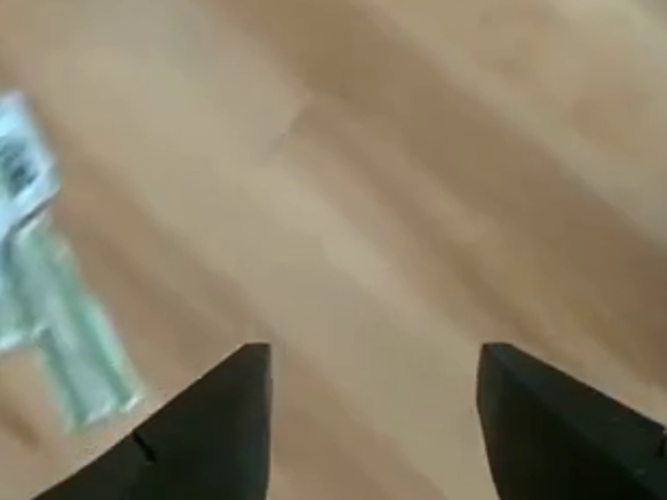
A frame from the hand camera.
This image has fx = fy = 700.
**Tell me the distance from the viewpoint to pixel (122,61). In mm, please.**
278

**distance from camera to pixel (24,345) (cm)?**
28.3

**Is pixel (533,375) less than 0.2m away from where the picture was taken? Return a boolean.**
True

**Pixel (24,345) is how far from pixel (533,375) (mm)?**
245

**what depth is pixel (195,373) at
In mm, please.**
270

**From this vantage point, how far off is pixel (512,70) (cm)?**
24.7

